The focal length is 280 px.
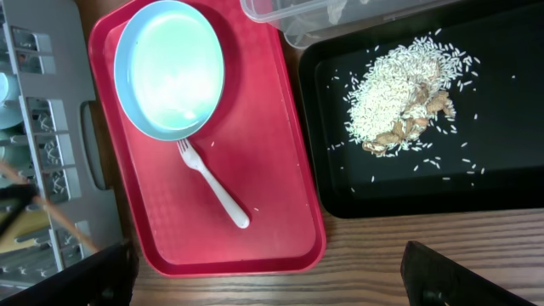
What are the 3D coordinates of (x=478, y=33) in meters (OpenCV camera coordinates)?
(0.200, -0.114, 0.261)

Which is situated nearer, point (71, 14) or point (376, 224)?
point (376, 224)

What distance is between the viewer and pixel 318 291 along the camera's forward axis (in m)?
0.355

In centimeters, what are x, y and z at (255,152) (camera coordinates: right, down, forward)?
(-1.8, 0.0, 36.1)

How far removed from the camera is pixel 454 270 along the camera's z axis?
0.070 metres

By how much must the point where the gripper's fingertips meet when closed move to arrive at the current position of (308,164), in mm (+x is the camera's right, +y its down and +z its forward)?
(47, -20, 231)

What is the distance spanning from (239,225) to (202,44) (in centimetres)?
24.8

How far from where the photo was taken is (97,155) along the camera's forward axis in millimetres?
458

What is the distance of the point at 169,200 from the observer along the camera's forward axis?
0.423m

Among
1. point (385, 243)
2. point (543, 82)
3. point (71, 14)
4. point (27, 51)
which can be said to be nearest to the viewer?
point (543, 82)

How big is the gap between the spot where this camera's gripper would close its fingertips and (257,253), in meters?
0.303

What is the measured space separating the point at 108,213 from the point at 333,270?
0.368 m

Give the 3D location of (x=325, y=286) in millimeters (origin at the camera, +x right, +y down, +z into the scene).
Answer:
(72, 172, 350)

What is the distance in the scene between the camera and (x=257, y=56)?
343 millimetres

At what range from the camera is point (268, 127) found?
35.0 cm

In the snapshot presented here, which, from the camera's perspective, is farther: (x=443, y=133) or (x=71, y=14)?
(x=71, y=14)

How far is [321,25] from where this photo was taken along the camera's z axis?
0.291m

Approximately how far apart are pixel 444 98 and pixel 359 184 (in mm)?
125

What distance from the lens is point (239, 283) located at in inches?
15.63

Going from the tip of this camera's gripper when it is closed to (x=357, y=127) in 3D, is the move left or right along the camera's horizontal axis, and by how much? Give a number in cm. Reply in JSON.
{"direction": "right", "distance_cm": 9.9}

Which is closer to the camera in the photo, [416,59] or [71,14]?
[416,59]

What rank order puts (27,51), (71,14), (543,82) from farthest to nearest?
1. (71,14)
2. (27,51)
3. (543,82)

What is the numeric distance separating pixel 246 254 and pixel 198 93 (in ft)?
0.765

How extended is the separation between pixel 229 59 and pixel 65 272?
327 mm

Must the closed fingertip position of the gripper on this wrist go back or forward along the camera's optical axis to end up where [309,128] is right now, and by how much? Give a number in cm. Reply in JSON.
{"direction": "forward", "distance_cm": 22.1}

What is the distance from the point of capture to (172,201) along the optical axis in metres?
0.421

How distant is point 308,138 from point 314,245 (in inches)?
5.33
